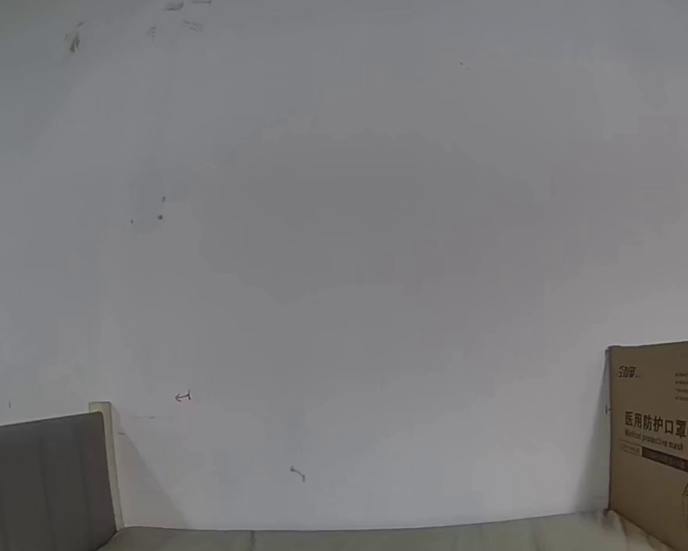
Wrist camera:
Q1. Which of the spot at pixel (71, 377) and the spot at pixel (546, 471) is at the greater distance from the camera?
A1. The spot at pixel (71, 377).

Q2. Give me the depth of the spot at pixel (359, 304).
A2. 4.1 feet.

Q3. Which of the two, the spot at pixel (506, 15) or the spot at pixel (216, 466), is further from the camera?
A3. The spot at pixel (506, 15).

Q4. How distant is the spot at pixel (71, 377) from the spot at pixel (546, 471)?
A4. 4.9 feet.

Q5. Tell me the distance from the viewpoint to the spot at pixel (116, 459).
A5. 3.9 feet.

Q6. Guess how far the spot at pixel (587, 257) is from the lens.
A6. 4.0 feet.

